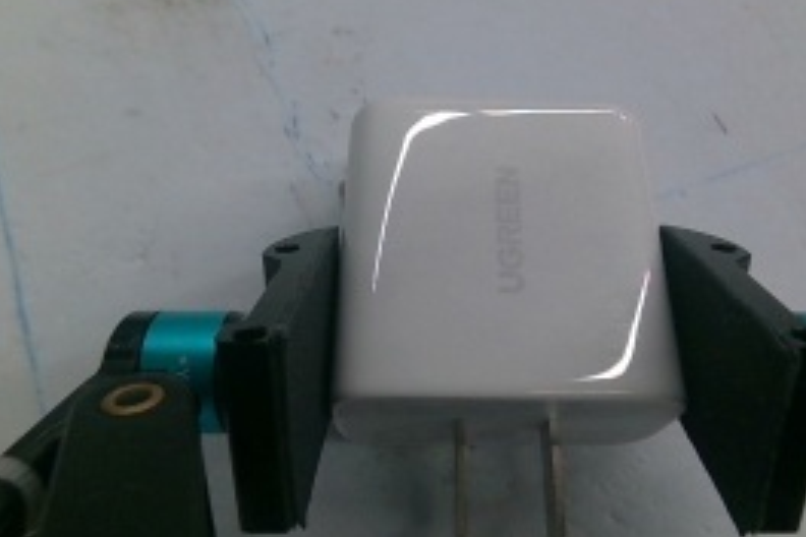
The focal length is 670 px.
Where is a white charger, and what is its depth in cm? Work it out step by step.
Pixel: (505, 340)
Edge pixels: (340, 315), (670, 326)
Size in pixels = √((670 - 340)² + (326 - 315)²) = 330 px
Physical size ≈ 4.4 cm
Depth = focal length · physical size / size in pixels = 670 · 4.4 / 330 = 8.9 cm
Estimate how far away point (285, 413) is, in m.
0.072
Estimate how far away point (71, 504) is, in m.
0.053
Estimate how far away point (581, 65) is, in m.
0.152
